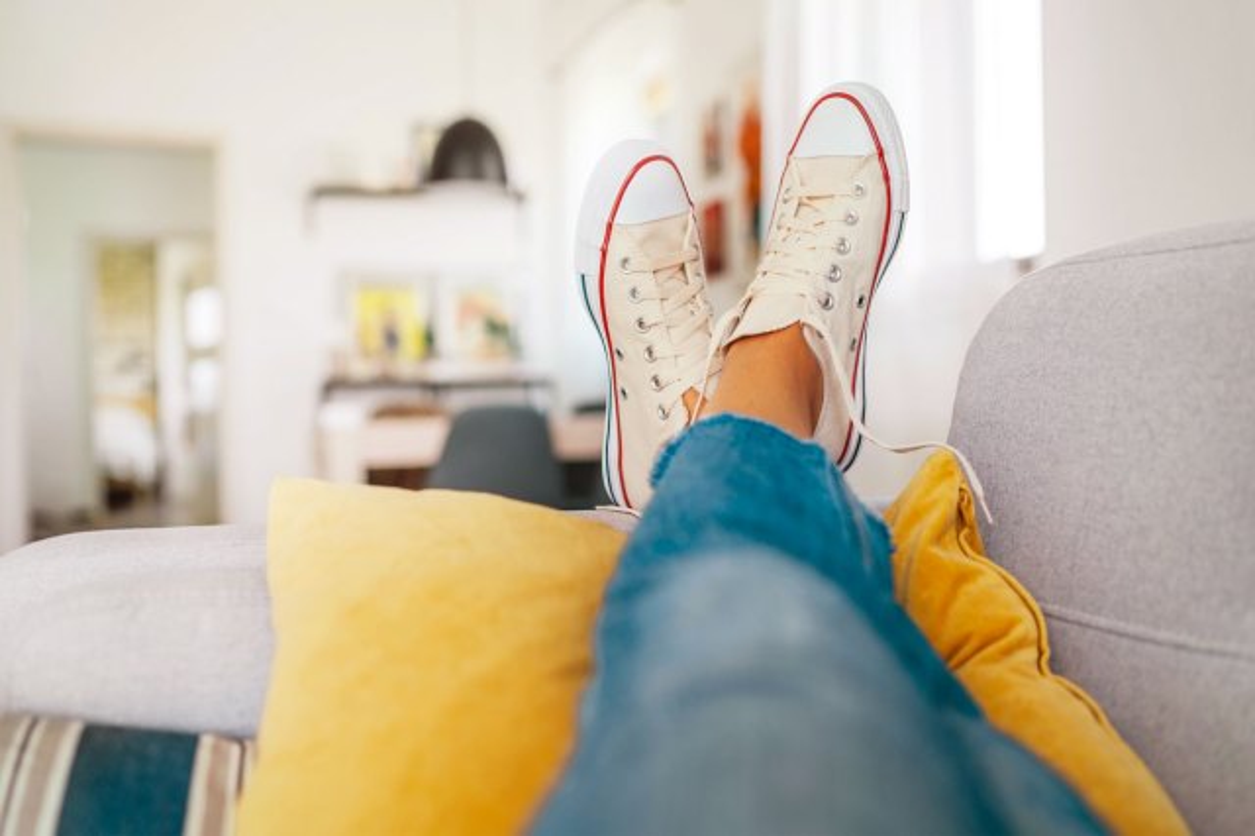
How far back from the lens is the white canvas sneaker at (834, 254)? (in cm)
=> Somewhere near 81.8 cm.
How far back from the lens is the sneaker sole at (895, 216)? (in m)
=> Maybe 0.861 m.
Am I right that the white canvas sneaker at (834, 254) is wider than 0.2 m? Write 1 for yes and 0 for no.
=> 0
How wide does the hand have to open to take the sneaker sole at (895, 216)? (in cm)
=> roughly 8.8 cm
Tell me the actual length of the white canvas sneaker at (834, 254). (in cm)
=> Around 24.5 cm long.
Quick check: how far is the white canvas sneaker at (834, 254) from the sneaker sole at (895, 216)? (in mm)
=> It comes to 71 mm.
